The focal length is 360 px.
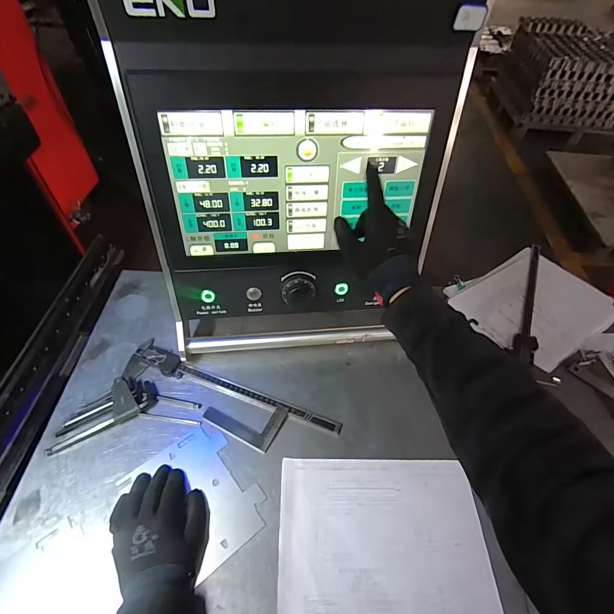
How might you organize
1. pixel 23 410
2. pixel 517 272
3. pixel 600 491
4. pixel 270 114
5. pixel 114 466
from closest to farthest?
1. pixel 600 491
2. pixel 270 114
3. pixel 114 466
4. pixel 23 410
5. pixel 517 272

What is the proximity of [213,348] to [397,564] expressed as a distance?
0.457m

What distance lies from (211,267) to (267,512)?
1.263 feet

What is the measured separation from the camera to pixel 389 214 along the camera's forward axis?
1.518ft

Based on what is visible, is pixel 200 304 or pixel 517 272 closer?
pixel 200 304

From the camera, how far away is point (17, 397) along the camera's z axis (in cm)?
63.1

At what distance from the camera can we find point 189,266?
0.567 metres

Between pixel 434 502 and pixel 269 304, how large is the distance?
16.09 inches

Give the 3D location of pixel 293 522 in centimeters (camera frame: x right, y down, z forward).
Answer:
(-2.1, 31.5, 51.2)

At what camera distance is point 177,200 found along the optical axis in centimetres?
49.9

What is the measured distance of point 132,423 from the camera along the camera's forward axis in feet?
1.980

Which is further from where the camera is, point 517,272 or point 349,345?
point 517,272

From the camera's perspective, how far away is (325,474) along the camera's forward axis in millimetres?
557

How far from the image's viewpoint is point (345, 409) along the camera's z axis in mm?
628

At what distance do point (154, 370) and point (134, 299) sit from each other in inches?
7.67

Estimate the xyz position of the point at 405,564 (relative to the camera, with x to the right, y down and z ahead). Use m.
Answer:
(0.137, 0.362, 0.491)

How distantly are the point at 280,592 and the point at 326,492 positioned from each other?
5.46 inches

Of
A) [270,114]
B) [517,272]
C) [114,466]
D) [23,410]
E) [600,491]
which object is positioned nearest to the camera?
[600,491]

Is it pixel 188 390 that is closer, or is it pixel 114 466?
pixel 114 466

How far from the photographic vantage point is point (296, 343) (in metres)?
0.712

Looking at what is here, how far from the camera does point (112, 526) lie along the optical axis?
485 mm

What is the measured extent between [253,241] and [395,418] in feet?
1.231

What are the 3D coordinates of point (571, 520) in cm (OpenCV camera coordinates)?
(20.6, 16.7, 27.6)
